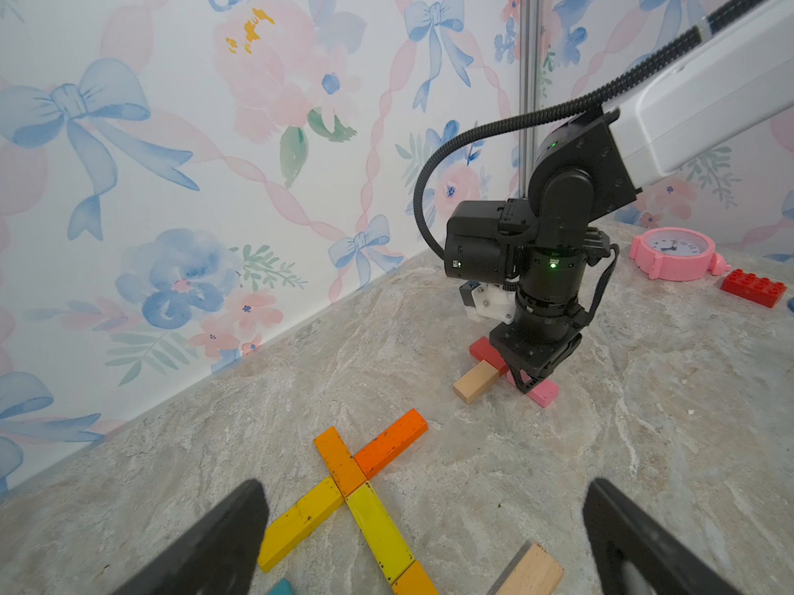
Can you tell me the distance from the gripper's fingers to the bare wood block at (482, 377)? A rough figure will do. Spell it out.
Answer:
Three hundred fifty-nine millimetres
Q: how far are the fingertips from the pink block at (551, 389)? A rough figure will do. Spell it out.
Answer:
Three hundred sixty-two millimetres
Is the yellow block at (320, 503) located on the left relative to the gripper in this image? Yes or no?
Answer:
Yes
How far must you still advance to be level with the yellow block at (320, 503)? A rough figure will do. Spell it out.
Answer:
One hundred sixty millimetres
